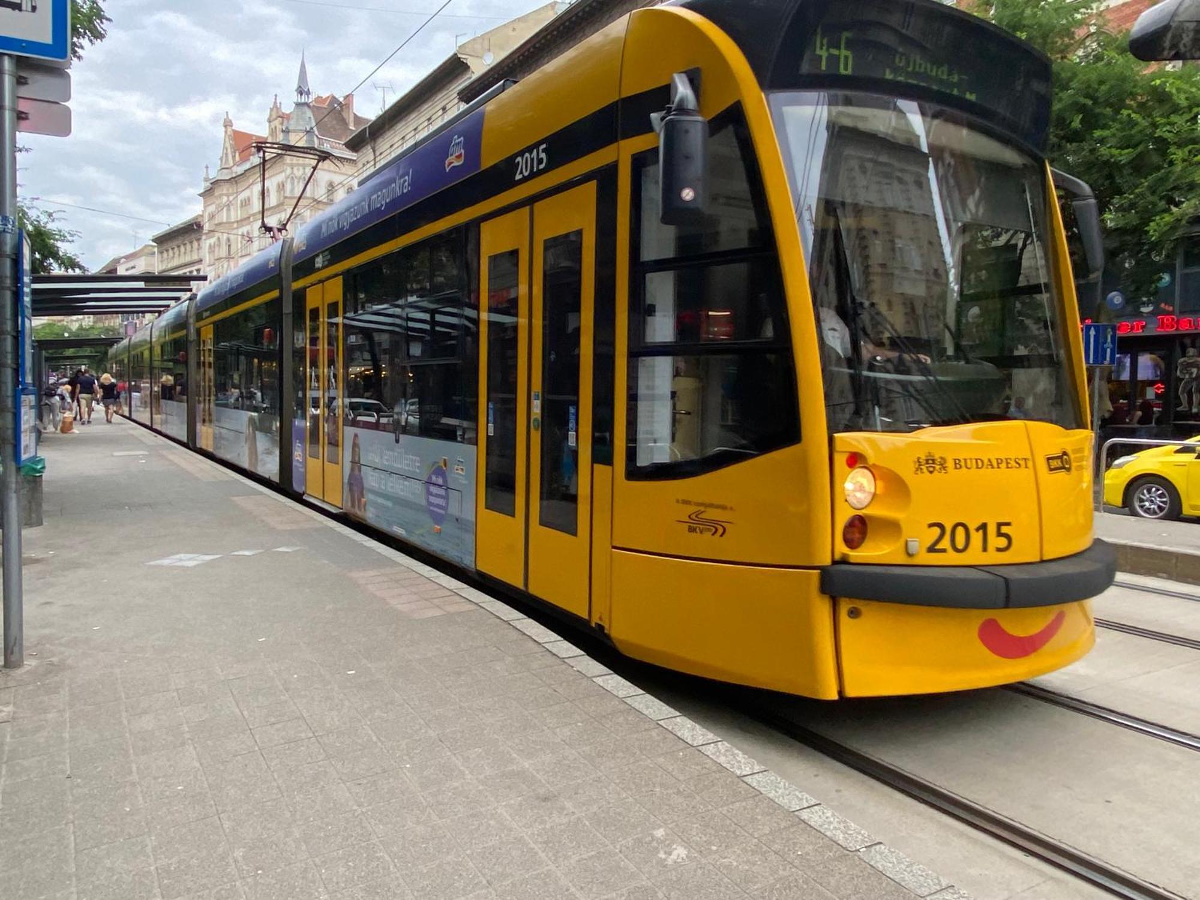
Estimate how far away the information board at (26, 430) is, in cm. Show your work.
Edge pixels: (27, 386), (27, 462)
True size ≈ 38.5 cm
Apparent size = 462 - 386 = 76 px
Focal length ≈ 890 px
Distance = focal length · true size / apparent size = 890 · 38.5 / 76 = 450.9 cm
